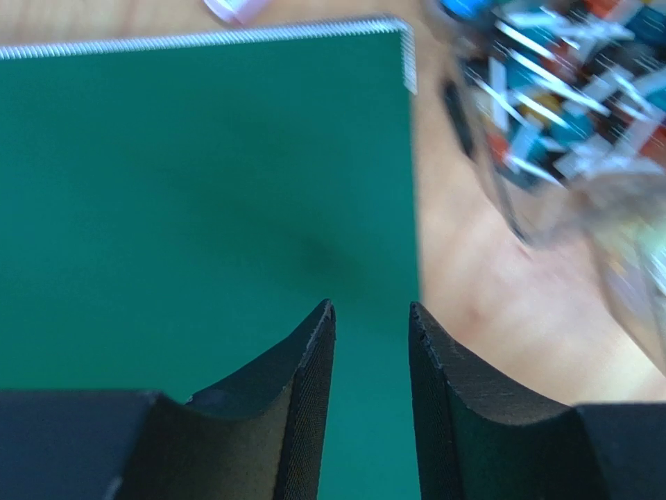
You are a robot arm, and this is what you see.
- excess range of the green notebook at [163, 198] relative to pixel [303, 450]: 0.144m
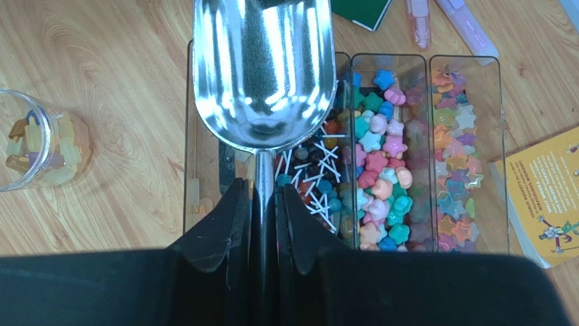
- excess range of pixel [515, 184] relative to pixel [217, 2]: 0.301m
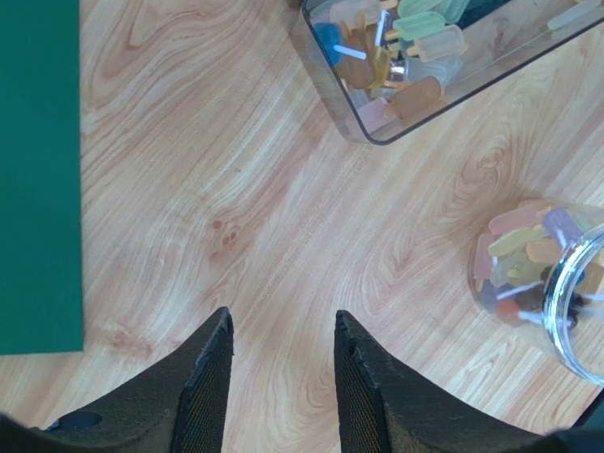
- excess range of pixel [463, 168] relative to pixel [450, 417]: 0.252m
